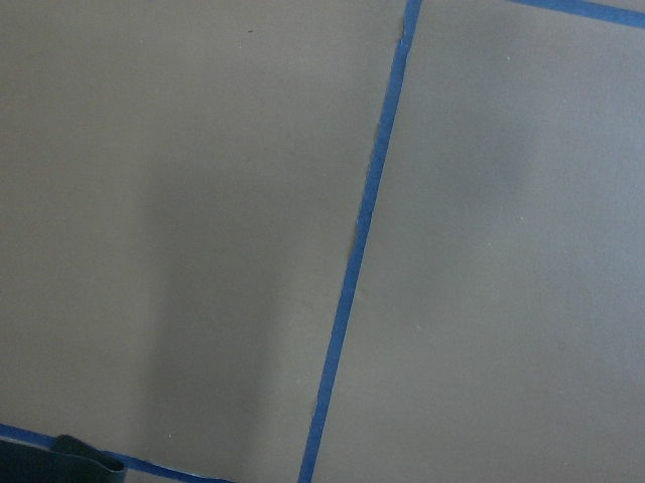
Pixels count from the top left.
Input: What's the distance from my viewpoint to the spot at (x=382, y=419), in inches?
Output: 13.7 in.
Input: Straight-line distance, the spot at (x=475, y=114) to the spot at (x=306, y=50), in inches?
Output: 5.0 in.
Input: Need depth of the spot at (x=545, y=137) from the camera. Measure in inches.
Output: 12.8 in.
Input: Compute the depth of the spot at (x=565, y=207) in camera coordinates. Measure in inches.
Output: 13.0 in.
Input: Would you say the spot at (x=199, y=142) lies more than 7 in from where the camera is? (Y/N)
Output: Y.
